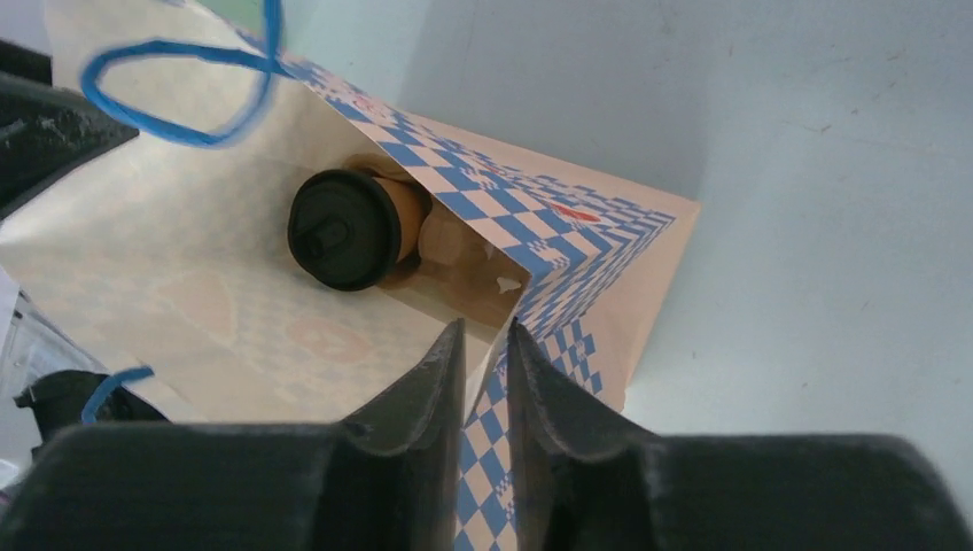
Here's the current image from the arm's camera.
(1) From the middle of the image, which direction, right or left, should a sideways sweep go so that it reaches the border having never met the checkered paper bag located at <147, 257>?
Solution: Right
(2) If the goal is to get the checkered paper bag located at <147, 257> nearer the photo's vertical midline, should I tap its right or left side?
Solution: Left
